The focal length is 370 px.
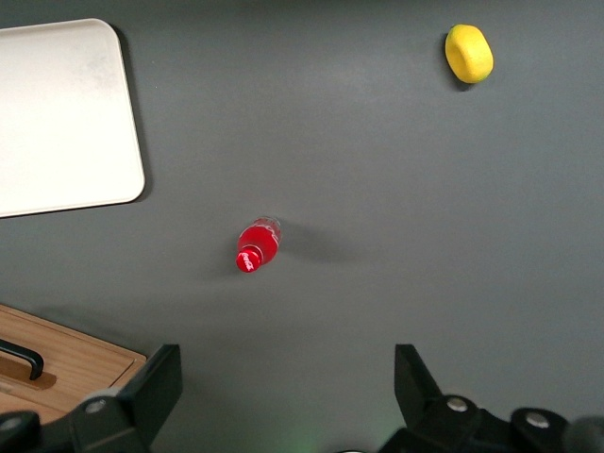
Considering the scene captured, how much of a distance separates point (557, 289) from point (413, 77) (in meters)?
0.430

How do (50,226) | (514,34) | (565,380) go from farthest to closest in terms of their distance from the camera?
(565,380), (50,226), (514,34)

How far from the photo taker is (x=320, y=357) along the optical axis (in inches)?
24.61

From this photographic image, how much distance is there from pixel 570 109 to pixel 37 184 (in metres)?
0.850

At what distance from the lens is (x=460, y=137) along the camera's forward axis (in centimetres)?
57.0

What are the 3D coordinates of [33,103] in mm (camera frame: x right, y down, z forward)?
(-418, -190, 552)

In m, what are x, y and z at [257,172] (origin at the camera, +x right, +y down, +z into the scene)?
(-0.077, -0.087, 0.574)

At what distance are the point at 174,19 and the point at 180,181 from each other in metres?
0.241

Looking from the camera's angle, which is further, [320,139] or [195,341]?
[195,341]

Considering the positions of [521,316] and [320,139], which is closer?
[320,139]

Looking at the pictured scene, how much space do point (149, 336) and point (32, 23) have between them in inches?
20.29

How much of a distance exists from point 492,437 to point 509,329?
0.626 meters

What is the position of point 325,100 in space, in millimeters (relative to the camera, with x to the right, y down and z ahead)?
(29, -195, 558)

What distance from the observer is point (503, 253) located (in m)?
0.601

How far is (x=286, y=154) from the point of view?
0.571m

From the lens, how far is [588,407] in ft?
2.128

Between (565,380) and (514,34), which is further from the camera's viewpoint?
(565,380)

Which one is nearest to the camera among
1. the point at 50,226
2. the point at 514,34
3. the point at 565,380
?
the point at 514,34

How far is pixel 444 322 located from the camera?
618 mm

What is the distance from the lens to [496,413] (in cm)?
64.8

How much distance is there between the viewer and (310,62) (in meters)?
0.549

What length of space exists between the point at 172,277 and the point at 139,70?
32.9 cm

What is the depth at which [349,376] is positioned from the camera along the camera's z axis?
63.1 centimetres
